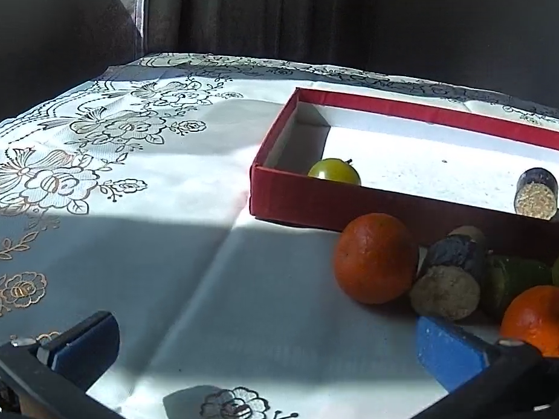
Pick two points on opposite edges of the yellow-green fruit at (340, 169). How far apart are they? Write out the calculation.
True size ≈ 2.9 cm
Edges: (312, 165), (358, 173)
Apparent size = √((358 − 312)² + (173 − 165)²) = 47 px
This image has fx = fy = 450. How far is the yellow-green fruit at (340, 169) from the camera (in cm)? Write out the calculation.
Depth = focal length × true size / apparent size = 450 × 2.9 / 47 = 27.8 cm
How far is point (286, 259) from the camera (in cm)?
24.2
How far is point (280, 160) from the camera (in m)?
0.345
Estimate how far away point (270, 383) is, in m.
0.169
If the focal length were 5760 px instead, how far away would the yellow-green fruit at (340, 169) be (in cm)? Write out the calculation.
Depth = focal length × true size / apparent size = 5760 × 2.9 / 47 = 355.4 cm
